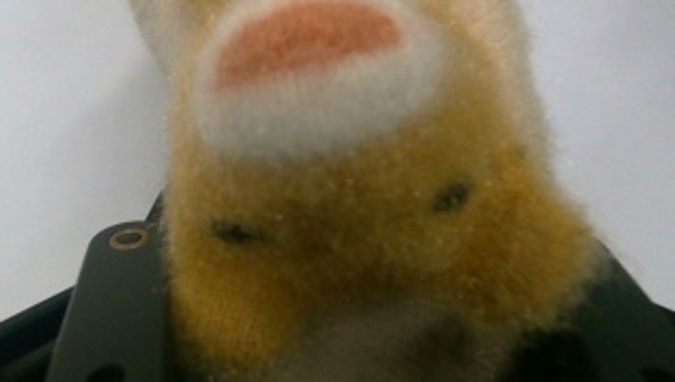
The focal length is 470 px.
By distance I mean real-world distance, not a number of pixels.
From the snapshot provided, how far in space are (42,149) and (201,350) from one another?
0.130 meters

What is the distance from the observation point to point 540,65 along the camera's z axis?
188 millimetres

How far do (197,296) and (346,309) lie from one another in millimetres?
20

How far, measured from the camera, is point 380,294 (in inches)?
2.42

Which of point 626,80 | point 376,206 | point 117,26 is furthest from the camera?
point 626,80

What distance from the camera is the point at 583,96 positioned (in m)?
0.189

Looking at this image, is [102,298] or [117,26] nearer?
[102,298]

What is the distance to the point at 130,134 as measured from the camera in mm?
161

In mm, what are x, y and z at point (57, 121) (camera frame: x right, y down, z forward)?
(-100, -25, 157)

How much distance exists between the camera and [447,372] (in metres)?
0.068

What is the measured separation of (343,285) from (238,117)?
0.082 ft

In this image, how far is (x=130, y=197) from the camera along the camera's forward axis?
6.13 inches

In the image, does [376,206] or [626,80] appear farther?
[626,80]

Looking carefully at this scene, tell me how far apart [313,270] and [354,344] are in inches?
0.51

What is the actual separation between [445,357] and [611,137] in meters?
0.156

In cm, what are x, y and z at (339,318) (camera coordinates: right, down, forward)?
(0.0, 1.7, 6.3)

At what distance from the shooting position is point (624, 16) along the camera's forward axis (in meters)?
0.200

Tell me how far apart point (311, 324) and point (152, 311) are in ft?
0.071

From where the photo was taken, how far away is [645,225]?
18.2 cm

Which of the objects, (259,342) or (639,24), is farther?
(639,24)

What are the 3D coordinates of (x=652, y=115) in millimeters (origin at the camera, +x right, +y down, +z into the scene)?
(121, -29, 192)

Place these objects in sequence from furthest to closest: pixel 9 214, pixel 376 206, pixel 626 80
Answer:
pixel 626 80
pixel 9 214
pixel 376 206

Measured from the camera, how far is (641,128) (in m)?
0.190
